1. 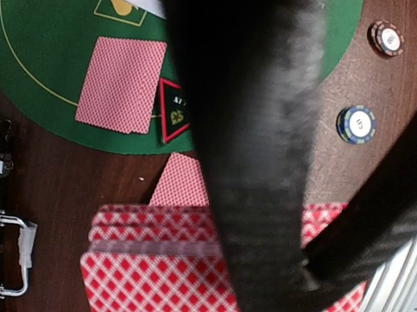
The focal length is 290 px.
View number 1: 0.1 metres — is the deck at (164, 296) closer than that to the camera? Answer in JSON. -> {"value": true}
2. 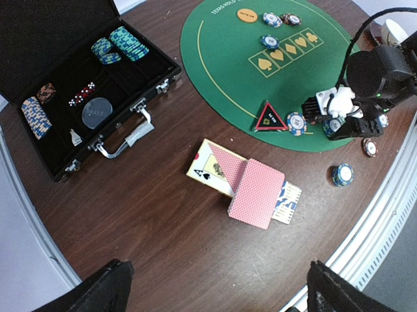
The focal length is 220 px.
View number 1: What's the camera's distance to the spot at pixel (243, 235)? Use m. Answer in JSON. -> {"value_m": 0.031}
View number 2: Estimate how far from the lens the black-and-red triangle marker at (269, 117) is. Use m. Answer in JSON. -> {"value_m": 0.375}
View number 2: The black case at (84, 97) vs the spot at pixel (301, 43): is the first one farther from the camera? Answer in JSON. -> {"value": false}
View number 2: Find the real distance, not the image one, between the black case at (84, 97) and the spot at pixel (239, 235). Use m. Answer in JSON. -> {"value_m": 0.367}
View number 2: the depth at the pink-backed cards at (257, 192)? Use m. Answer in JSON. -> {"value_m": 0.322}
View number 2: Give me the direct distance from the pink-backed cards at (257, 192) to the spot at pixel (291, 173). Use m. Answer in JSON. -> {"value_m": 0.089}
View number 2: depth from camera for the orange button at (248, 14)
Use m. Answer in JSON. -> {"value_m": 0.438}
